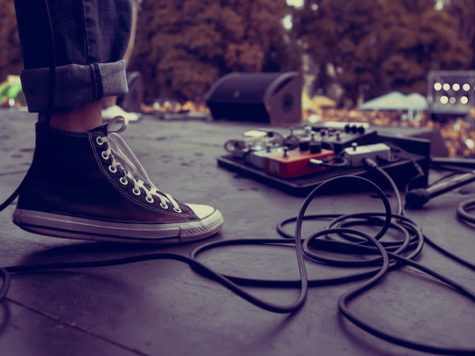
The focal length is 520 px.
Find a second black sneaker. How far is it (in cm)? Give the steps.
Position in the image: (102, 192)
Edges: (30, 169), (218, 230)
Apparent size = √((218 - 30)² + (230 - 169)²) = 198 px
Actual size ≈ 26.2 cm
Distance from the camera = focal length × actual size / apparent size = 520 × 26.2 / 198 = 68.8 cm
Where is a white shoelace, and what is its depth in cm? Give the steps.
Position in the image: (131, 164)
Edges: (107, 126), (176, 212)
Apparent size = √((176 - 107)² + (212 - 126)²) = 110 px
Actual size ≈ 15.6 cm
Distance from the camera = focal length × actual size / apparent size = 520 × 15.6 / 110 = 73.7 cm
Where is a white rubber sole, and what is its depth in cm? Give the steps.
Position in the image: (116, 228)
Edges: (13, 220), (218, 231)
Apparent size = √((218 - 13)² + (231 - 220)²) = 205 px
Actual size ≈ 27.2 cm
Distance from the camera = focal length × actual size / apparent size = 520 × 27.2 / 205 = 69.0 cm
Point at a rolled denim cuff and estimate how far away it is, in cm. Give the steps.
Position in the image: (73, 85)
Edges: (22, 92), (125, 78)
Apparent size = √((125 - 22)² + (92 - 78)²) = 104 px
Actual size ≈ 13.6 cm
Distance from the camera = focal length × actual size / apparent size = 520 × 13.6 / 104 = 68.0 cm
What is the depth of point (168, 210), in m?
0.713
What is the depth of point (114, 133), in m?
0.735
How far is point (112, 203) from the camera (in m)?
0.689
